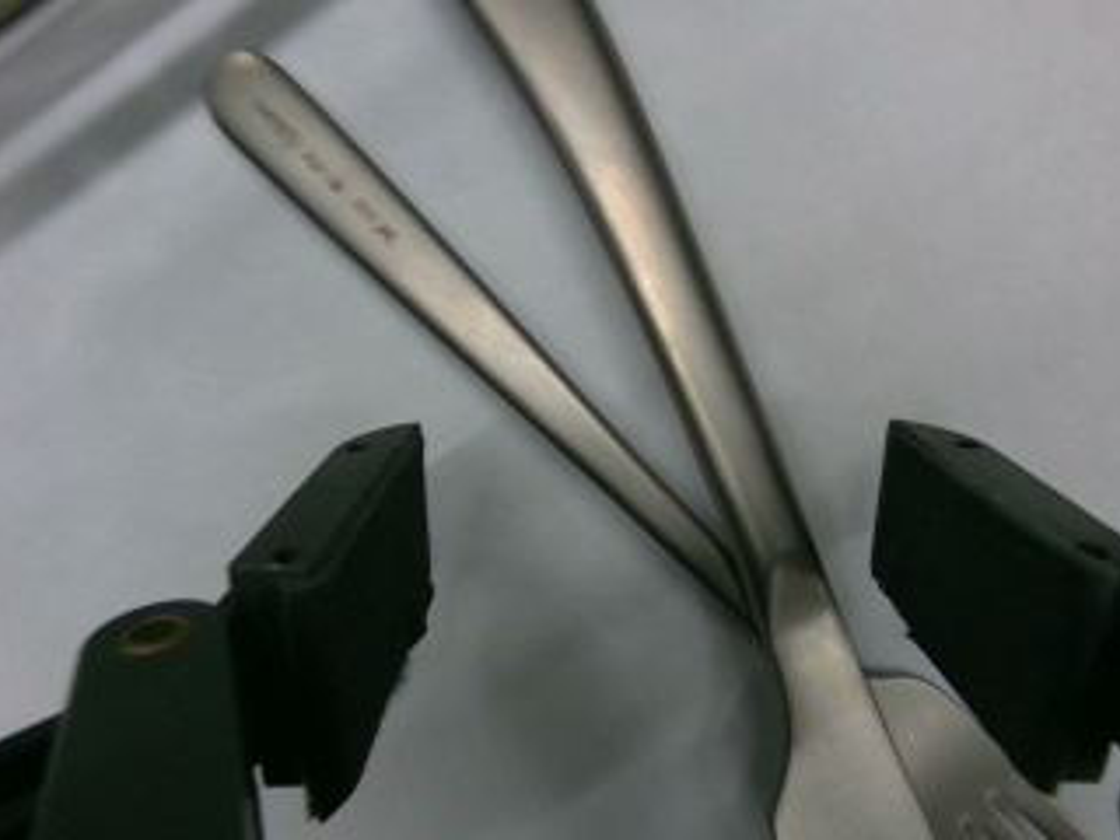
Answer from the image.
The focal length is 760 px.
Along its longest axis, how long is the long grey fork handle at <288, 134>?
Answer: 10.9 cm
